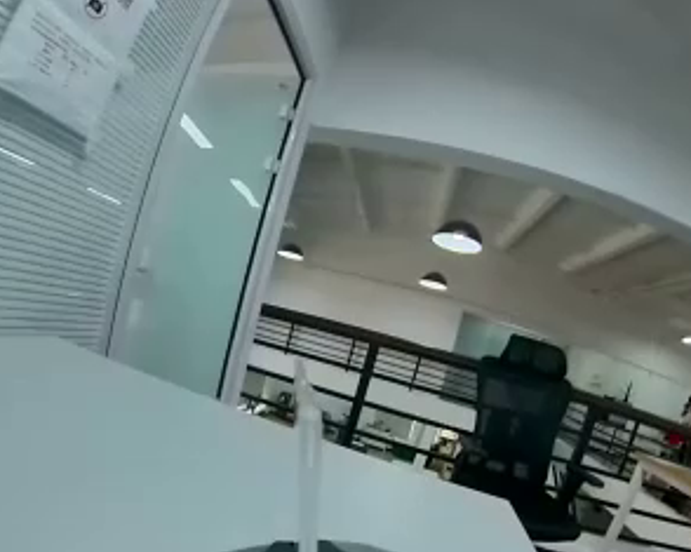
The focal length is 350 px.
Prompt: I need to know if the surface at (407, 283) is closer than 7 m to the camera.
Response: yes

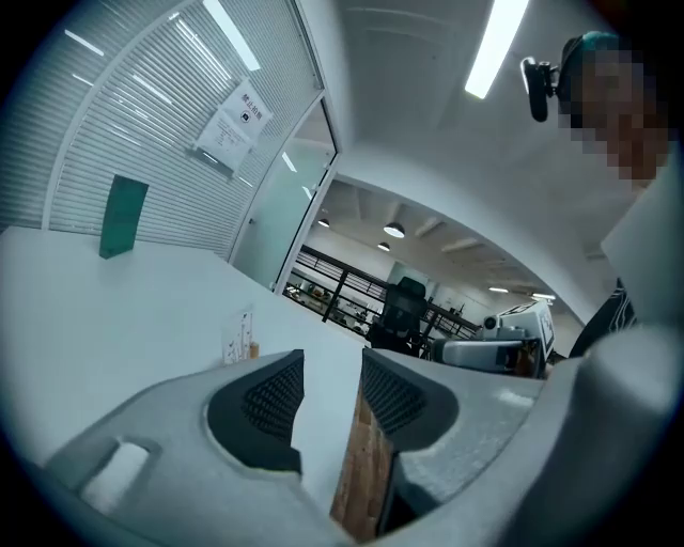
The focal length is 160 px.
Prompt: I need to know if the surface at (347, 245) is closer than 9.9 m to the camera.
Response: yes

